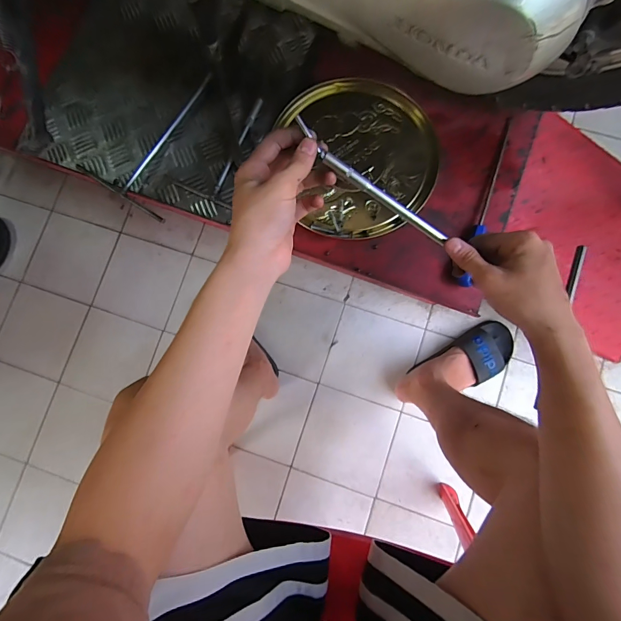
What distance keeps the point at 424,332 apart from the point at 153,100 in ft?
2.327

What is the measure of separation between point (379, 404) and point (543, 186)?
22.67 inches

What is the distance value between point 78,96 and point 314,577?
2.661 ft

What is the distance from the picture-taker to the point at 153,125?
0.601m

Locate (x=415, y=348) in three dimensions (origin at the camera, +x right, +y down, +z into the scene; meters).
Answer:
(0.244, 0.089, 0.838)

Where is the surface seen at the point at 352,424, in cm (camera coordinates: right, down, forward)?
(9.6, 26.1, 82.5)

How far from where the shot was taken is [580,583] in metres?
0.261

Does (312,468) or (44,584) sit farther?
(312,468)

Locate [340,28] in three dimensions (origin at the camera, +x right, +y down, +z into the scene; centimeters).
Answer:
(2.8, -26.3, 33.5)

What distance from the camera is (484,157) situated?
1.827ft

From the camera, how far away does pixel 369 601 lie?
390mm

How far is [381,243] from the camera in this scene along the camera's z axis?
1.780 ft

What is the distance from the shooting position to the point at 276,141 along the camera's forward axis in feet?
1.070

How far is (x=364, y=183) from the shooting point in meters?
0.333

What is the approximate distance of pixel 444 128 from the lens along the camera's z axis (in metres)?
0.568

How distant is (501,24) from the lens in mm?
276

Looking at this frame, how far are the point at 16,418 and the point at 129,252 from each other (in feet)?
1.577

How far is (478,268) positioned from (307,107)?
42.0 centimetres

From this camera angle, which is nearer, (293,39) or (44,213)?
(293,39)

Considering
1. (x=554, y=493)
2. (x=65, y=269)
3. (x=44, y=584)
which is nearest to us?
(x=44, y=584)

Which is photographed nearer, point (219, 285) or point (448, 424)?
point (219, 285)

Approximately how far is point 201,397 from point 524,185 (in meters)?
0.769

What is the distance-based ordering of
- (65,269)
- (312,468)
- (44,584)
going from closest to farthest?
(44,584) → (312,468) → (65,269)
